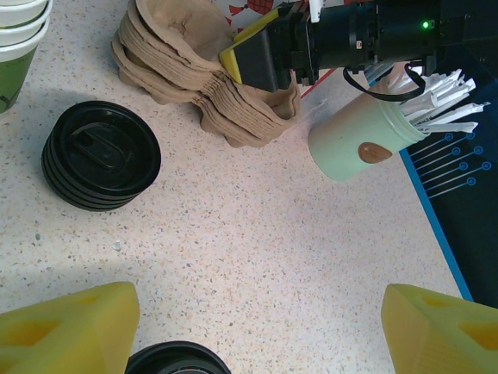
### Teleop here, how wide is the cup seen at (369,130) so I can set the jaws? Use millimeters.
99mm

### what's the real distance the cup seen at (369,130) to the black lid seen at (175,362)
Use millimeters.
398mm

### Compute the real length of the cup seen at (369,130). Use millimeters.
152mm

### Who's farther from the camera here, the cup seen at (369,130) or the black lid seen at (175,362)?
the cup

